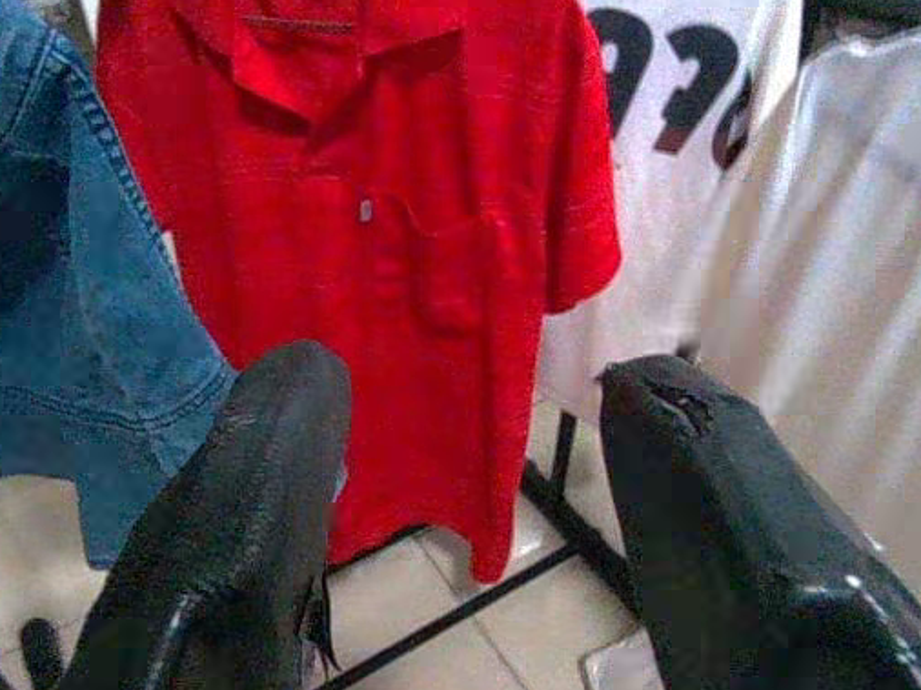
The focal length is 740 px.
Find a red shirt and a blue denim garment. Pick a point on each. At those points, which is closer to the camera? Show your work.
Red shirt: pixel (375, 173), depth ≈ 51.8 cm
Blue denim garment: pixel (15, 332), depth ≈ 44.2 cm
Comparison: 44.2 < 51.8
Closer: blue denim garment
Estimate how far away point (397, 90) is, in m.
0.47
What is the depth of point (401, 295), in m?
0.58
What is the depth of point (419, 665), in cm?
87.5
